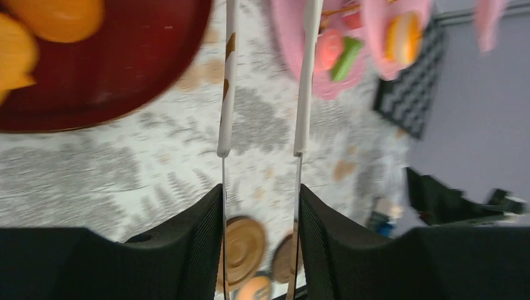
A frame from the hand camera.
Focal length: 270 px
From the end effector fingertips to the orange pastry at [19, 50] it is 20 centimeters.
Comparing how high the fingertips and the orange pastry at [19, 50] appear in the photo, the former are lower.
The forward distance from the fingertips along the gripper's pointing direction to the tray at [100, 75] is 12 centimeters.
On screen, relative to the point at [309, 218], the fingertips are higher.
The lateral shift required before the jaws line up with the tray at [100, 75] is 14 centimeters to the left.
